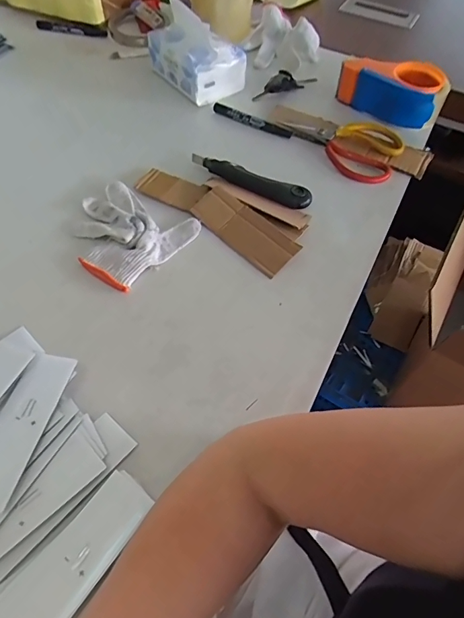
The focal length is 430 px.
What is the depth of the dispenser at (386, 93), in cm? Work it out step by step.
Edges: (337, 86), (447, 96)
True size across the view ≈ 17.3 cm
Apparent size = √((447 − 337)² + (96 − 86)²) = 110 px
Distance from the camera = focal length × true size / apparent size = 430 × 17.3 / 110 = 67.6 cm
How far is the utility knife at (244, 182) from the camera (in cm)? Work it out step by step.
Edges: (192, 160), (312, 201)
True size across the view ≈ 16.8 cm
Apparent size = √((312 − 192)² + (201 − 160)²) = 127 px
Distance from the camera = focal length × true size / apparent size = 430 × 16.8 / 127 = 56.9 cm
